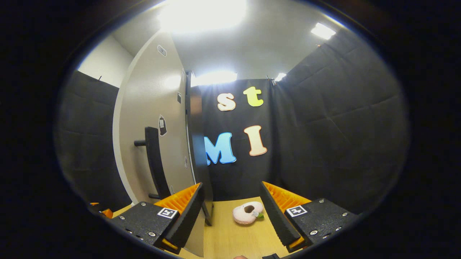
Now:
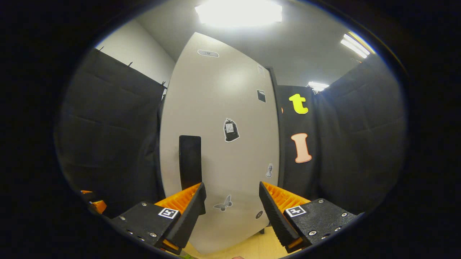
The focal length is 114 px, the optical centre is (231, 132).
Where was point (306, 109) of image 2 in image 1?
[261, 101]
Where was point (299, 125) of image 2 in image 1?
[253, 117]
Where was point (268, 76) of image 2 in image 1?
[185, 79]
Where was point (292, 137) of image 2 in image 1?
[245, 130]
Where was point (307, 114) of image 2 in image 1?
[262, 106]
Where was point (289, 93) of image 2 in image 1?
[244, 86]
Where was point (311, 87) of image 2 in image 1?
[271, 78]
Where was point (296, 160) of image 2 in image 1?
[251, 153]
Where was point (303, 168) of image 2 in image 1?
[259, 161]
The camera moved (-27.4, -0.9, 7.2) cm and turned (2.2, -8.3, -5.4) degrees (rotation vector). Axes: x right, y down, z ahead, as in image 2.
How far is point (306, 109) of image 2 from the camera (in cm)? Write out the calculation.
Match in image 1: (261, 101)
Lens distortion: too large to triangulate
Depth ≈ 95.1 cm
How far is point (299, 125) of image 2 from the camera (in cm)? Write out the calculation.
Match in image 1: (253, 117)
Lens distortion: too large to triangulate
Depth ≈ 90.6 cm
